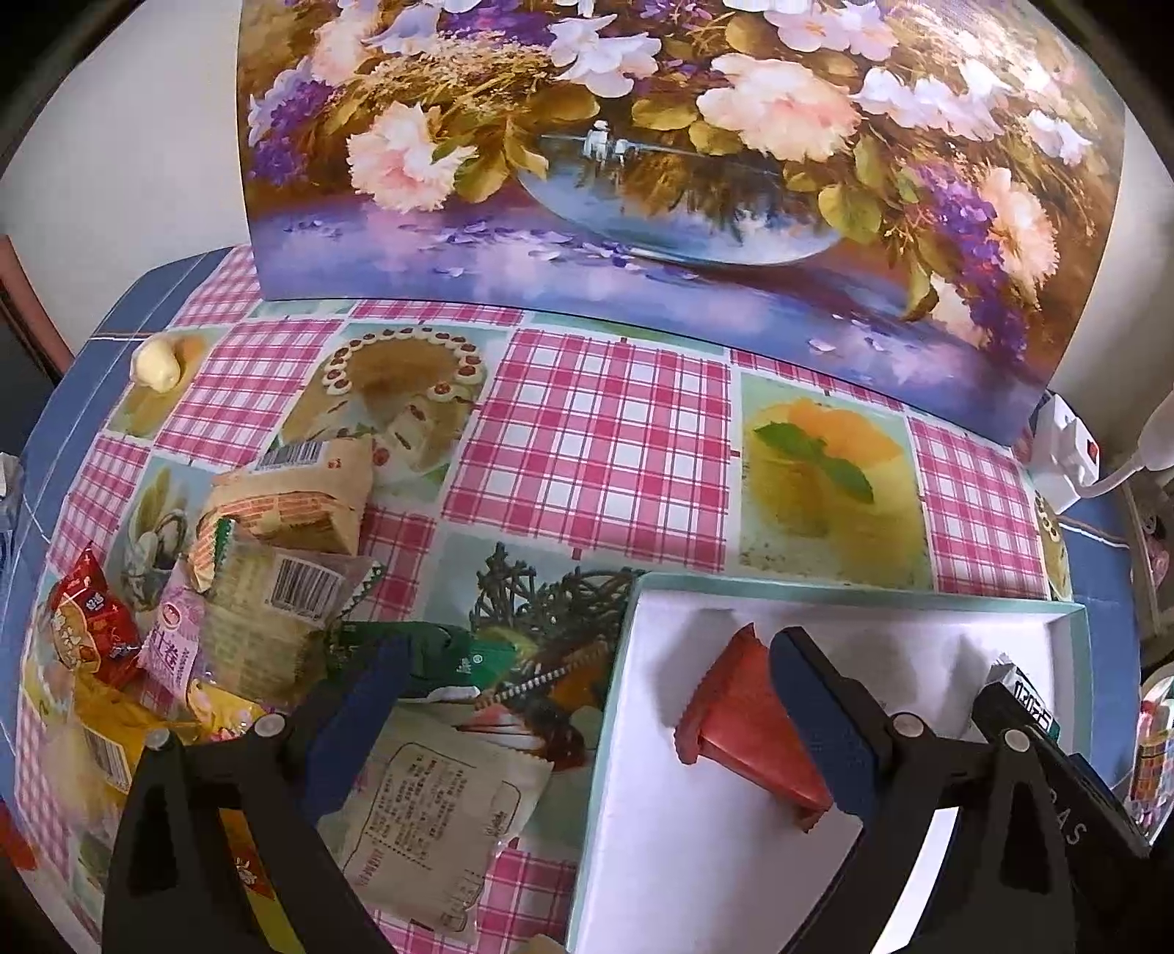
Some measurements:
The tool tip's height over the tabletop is 4.1 cm.
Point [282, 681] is 5.8 cm above the tabletop.
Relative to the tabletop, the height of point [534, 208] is 6.3 cm.
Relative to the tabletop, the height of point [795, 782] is 2.8 cm.
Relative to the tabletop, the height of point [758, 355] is 0.0 cm.
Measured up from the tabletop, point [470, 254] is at 3.3 cm.
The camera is 17.3 cm above the tabletop.
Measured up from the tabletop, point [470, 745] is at 0.0 cm.
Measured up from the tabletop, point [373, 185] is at 7.9 cm.
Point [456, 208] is 6.1 cm above the tabletop.
